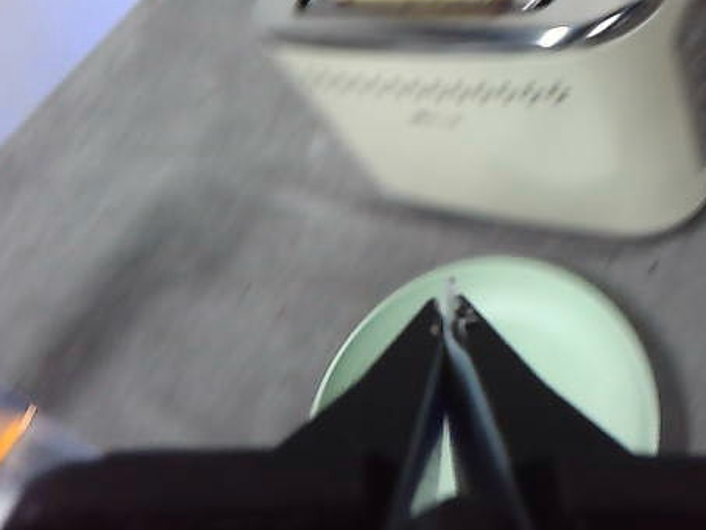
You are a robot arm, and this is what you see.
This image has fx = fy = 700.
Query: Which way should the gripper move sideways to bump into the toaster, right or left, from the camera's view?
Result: right
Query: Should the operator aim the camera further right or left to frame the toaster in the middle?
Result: right
